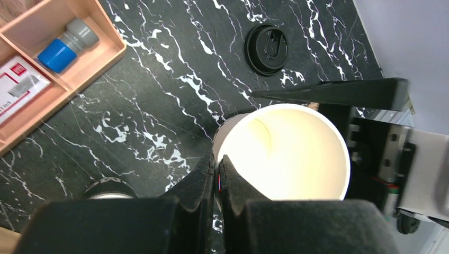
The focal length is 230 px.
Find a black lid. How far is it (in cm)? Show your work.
Location: (266, 43)
Opposite edges: (266, 23), (266, 75)
Size in pixels = 75 − 23 = 52 px
Real size ≈ 8.7 cm
Distance = focal length × real size / size in pixels = 230 × 8.7 / 52 = 38.5 cm
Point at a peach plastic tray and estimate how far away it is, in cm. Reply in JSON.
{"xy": [30, 32], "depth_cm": 21.4}
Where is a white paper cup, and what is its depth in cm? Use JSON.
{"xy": [281, 142], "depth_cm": 18.8}
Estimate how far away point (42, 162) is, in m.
0.279
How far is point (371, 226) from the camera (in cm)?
3.1
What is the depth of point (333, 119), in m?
0.213
